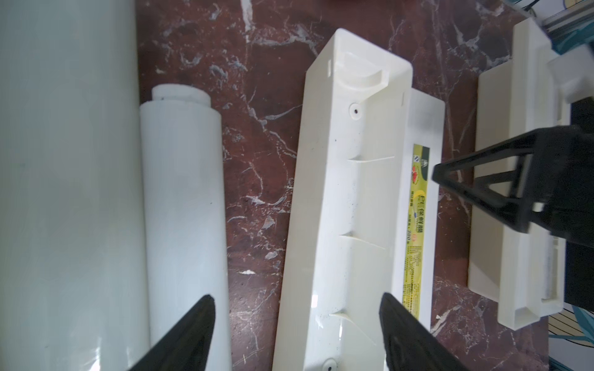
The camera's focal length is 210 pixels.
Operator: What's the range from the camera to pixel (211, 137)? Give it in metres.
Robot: Around 0.151m
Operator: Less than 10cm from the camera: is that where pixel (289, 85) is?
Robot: No
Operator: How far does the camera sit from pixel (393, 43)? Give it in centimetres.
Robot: Around 28.3cm
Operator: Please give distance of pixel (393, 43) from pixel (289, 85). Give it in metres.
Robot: Around 0.170m
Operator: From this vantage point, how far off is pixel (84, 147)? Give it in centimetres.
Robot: Around 11.6cm
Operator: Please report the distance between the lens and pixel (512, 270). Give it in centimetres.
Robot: Around 24.3cm
